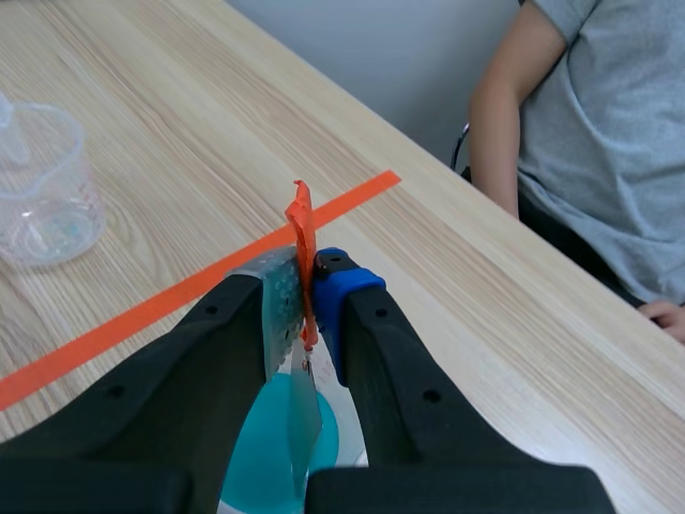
1. Pixel column 105, row 166 is how far from the camera? Use centimetres. Use a full sentence.
Pixel column 105, row 166 is at a depth of 38.3 centimeters.
2. depth from camera for the blue liquid at column 268, row 456
Use centimetres. Use a full sentence.
Seen from the camera, the blue liquid at column 268, row 456 lies at a depth of 23.9 centimeters.
3. Which object, pixel column 618, row 453 or pixel column 105, row 51, has more distance to the camera? Use a full sentence.
Seen from the camera, of pixel column 618, row 453 and pixel column 105, row 51 the further one is pixel column 105, row 51.
